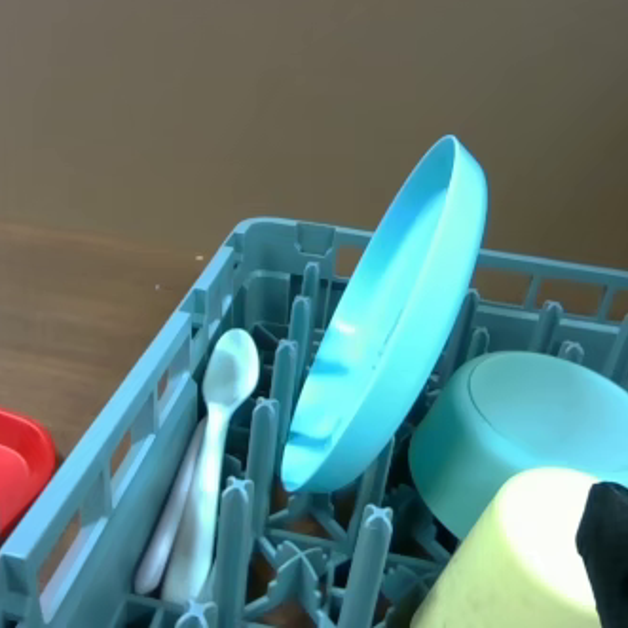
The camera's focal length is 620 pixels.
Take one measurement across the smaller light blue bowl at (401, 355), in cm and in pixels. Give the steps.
Physical span ≈ 14.8 cm
Edge pixels: (312, 489), (472, 156)
Apparent span = √((472 - 312)² + (489 - 156)²) = 369 px
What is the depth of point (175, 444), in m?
0.319
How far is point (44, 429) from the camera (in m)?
0.380
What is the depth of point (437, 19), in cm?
52.5
